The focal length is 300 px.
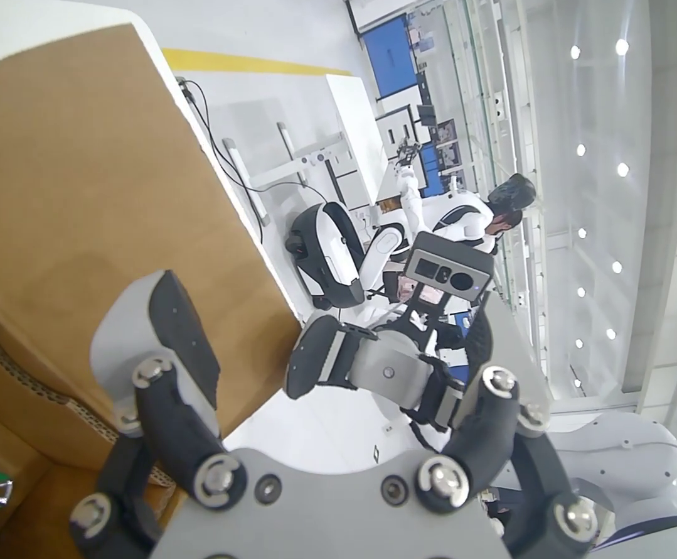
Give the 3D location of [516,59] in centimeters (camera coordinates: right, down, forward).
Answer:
(320.0, -396.3, 517.6)

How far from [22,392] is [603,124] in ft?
23.646

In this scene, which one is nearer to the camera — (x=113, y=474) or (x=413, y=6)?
(x=113, y=474)

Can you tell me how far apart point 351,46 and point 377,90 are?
1.148 metres

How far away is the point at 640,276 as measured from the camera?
16.410ft

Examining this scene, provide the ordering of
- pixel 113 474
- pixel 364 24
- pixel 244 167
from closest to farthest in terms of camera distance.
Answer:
1. pixel 113 474
2. pixel 244 167
3. pixel 364 24

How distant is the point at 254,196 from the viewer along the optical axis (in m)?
1.651

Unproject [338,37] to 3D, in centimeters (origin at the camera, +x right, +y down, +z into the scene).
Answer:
(-0.5, -341.5, 410.4)

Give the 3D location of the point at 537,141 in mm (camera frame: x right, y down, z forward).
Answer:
(3826, -2655, 5671)

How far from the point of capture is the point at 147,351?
0.266 ft

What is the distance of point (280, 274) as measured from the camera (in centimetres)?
187.6

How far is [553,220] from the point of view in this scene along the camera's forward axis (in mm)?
6199

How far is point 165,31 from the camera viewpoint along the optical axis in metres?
1.328

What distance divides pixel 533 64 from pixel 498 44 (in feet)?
2.353

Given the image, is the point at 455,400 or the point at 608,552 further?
the point at 608,552

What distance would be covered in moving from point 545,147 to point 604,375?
15.827ft

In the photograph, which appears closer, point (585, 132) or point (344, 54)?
point (344, 54)

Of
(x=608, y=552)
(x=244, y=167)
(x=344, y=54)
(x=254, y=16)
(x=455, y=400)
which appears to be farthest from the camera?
(x=344, y=54)

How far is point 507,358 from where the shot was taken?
9.1cm

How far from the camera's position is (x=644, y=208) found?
15.131 ft

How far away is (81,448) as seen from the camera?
18.4 cm

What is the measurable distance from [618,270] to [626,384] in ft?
7.334

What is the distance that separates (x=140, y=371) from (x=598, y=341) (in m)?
8.214
